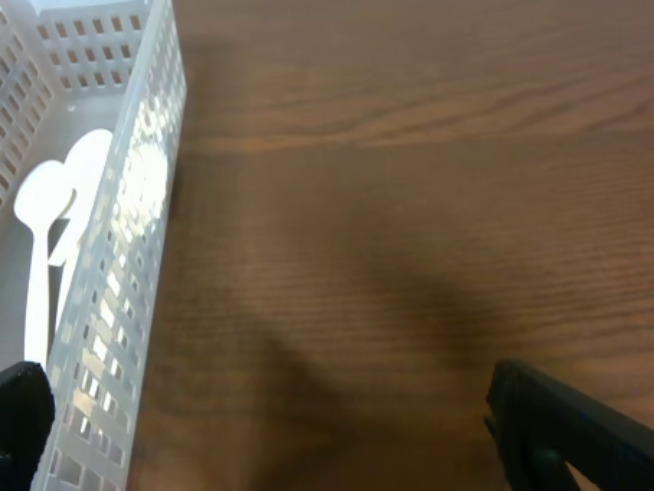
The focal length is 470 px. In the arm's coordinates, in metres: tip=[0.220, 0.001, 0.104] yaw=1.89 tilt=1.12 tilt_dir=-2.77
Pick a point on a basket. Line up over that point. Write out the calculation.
Basket: at (58, 66)
Going straight down, the gripper lands: below the picture
Error right in the picture ≈ -0.163 m
Error up in the picture ≈ 0.279 m
Picture right, in the arm's axes = (cos(yaw), sin(yaw)) = (cos(1.89), sin(1.89)) = (-0.314, 0.949)
Picture up, in the arm's axes = (-sin(yaw), cos(yaw)) = (-0.949, -0.314)
Move = error right * picture right + error up * picture up = -0.163 * (-0.314, 0.949) + 0.279 * (-0.949, -0.314) = (-0.214, -0.242) m
Goal = tip + move = (0.220, 0.001) + (-0.214, -0.242) = (0.006, -0.241) m
Distance to move = sqrt((-0.214)^2 + (-0.242)^2) = 0.323 m
Lined up to begin with (within 0.02 m)? 0.323 >= 0.02, so no
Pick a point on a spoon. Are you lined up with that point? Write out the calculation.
Spoon: at (45, 190)
Going straight down, the gripper lands: below the picture
Error right in the picture ≈ -0.151 m
Error up in the picture ≈ 0.174 m
Picture right, in the arm's axes = (cos(yaw), sin(yaw)) = (cos(1.89), sin(1.89)) = (-0.314, 0.949)
Picture up, in the arm's axes = (-sin(yaw), cos(yaw)) = (-0.949, -0.314)
Move = error right * picture right + error up * picture up = -0.151 * (-0.314, 0.949) + 0.174 * (-0.949, -0.314) = (-0.118, -0.198) m
Goal = tip + move = (0.220, 0.001) + (-0.118, -0.198) = (0.102, -0.197) m
Distance to move = sqrt((-0.118)^2 + (-0.198)^2) = 0.230 m
Lined up (within 0.02 m)? 0.230 >= 0.02, so no
